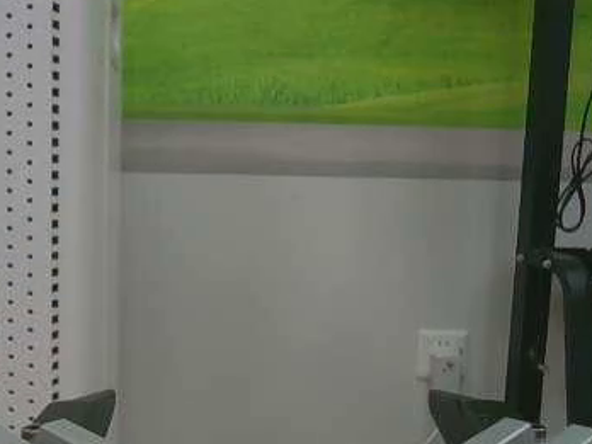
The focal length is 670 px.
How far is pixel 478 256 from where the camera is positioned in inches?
45.83

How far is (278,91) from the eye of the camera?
109.7 cm

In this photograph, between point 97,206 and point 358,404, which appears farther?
point 358,404

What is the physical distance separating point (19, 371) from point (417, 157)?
76.2 cm

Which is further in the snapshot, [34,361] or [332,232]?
[332,232]

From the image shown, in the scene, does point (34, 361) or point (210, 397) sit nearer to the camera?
point (34, 361)

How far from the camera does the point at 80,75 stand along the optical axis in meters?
0.568

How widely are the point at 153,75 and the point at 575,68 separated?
694 millimetres

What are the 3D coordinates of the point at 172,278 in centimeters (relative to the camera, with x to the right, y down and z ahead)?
(-20.4, 9.4, 109.8)

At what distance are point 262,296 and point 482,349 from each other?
0.392m

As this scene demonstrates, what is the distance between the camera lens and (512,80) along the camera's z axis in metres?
1.148

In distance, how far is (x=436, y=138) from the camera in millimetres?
1138

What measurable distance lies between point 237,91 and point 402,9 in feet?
0.976

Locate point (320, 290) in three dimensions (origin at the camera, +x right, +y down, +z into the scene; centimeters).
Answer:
(4.0, 11.5, 113.3)

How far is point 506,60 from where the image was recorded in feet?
3.753

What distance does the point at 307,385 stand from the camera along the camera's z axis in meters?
1.144

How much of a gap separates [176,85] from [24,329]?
0.603 metres

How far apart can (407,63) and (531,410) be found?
22.77 inches

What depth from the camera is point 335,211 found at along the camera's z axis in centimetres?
112.6

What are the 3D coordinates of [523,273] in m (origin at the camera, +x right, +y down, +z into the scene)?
(0.340, 0.078, 1.038)

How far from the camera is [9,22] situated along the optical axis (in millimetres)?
540
